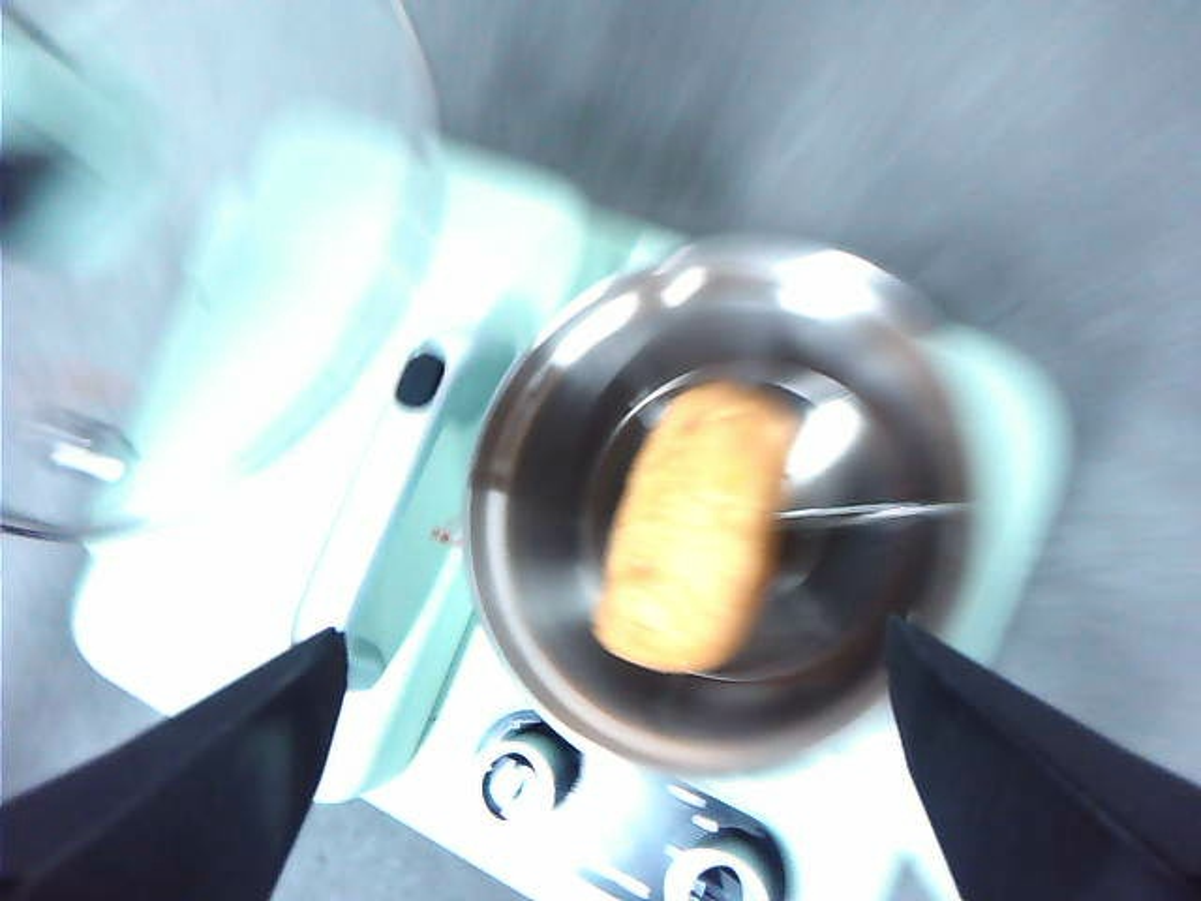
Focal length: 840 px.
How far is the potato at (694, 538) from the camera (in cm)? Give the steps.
True span ≈ 9.0 cm
Edge pixels: (664, 673), (730, 384)
Span in pixels = √((730 - 664)² + (673 - 384)²) = 296 px
Distance from the camera = focal length × true span / span in pixels = 840 × 9.0 / 296 = 25.5 cm
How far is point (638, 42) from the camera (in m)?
0.422
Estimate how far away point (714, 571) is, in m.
0.250
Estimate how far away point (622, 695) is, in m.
0.259
